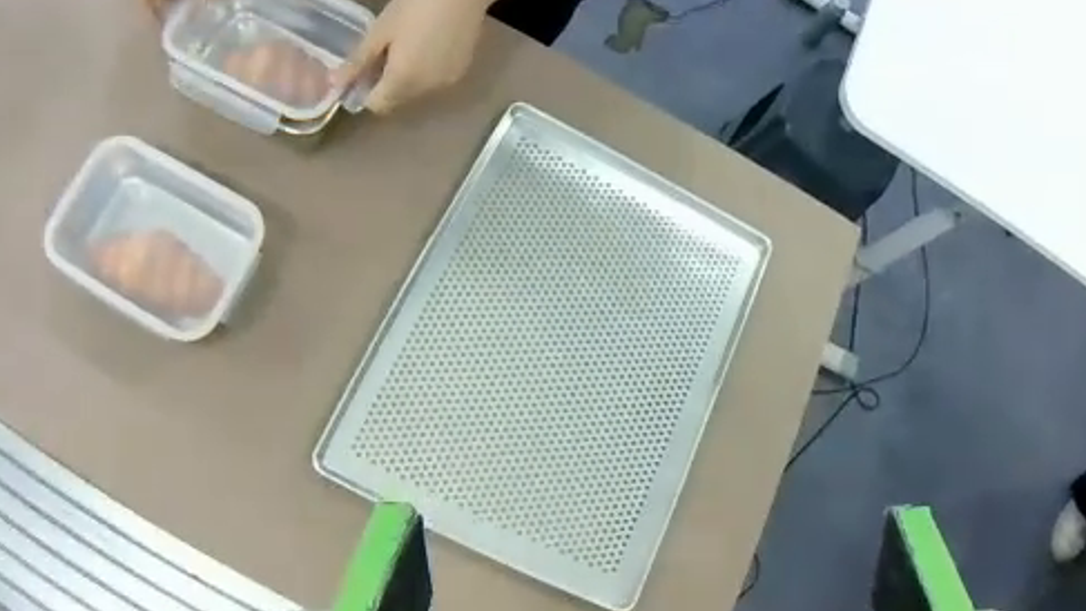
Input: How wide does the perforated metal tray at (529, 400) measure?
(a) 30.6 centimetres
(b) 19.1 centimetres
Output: a
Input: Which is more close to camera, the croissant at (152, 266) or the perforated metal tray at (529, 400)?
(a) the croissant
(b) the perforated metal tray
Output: a
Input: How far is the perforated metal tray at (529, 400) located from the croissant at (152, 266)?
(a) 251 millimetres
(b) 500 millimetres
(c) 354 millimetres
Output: c
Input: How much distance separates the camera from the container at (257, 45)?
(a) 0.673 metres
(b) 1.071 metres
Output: a
